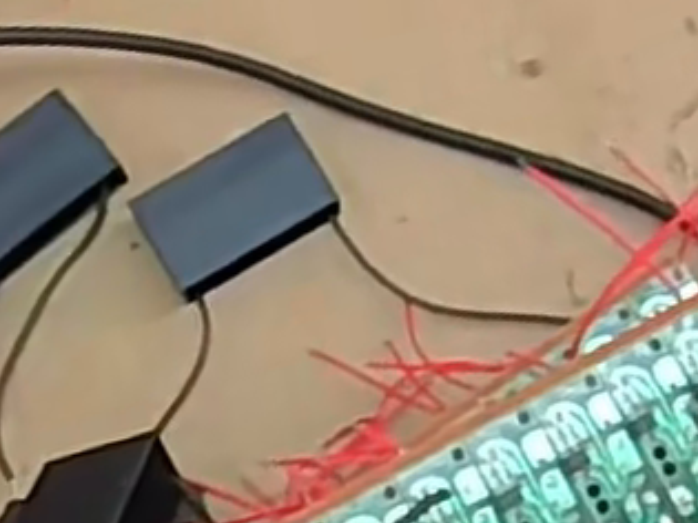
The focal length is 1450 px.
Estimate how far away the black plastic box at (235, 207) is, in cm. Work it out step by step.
Edge pixels: (154, 257), (319, 161)
Physical span ~ 5.1 cm
Apparent span = sqrt((319 - 154)**2 + (257 - 161)**2) = 191 px
Depth = focal length * physical span / apparent span = 1450 * 5.1 / 191 = 38.7 cm
